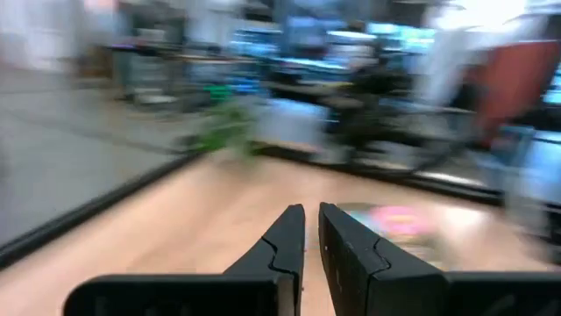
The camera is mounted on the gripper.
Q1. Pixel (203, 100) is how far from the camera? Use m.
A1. 4.15 metres.

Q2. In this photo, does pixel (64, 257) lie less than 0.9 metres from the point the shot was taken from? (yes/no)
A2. Yes.

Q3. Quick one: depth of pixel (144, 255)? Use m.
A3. 0.36 metres.

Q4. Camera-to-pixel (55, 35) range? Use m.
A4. 4.14 metres.

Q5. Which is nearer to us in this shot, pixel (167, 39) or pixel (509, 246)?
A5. Pixel (509, 246).

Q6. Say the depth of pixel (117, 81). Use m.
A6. 4.08 metres.

